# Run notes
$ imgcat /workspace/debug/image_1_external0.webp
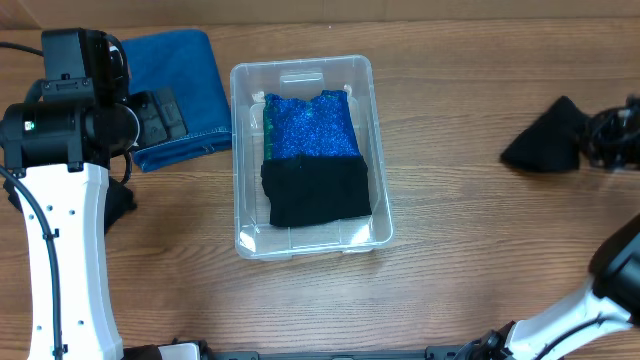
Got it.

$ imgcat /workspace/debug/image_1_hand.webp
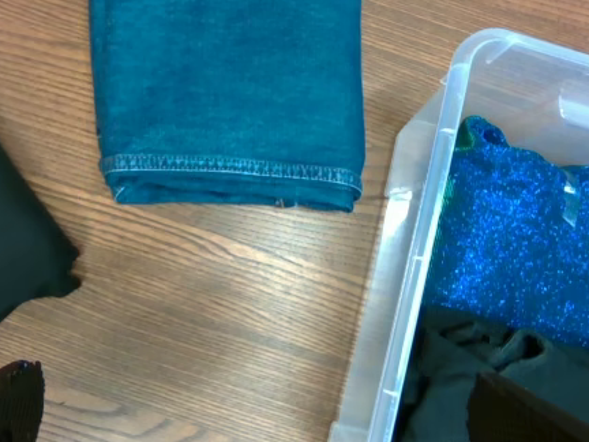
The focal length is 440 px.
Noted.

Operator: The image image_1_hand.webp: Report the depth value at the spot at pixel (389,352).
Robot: 27.0 cm
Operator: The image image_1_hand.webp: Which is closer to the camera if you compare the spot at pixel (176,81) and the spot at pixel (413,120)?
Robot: The spot at pixel (176,81)
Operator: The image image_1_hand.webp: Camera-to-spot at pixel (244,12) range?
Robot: 34.7 cm
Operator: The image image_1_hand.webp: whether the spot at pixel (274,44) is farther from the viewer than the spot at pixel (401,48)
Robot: No
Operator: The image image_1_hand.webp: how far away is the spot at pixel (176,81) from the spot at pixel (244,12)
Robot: 7.7 cm
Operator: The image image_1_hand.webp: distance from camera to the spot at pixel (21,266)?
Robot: 31.4 cm
